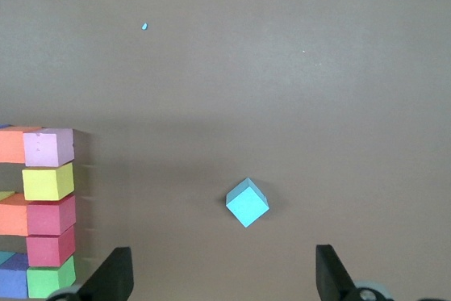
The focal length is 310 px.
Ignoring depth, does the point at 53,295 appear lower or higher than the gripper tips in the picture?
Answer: lower
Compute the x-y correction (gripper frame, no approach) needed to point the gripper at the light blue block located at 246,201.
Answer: right: 0.7 in and down: 4.3 in
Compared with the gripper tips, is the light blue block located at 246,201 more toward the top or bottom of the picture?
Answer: top
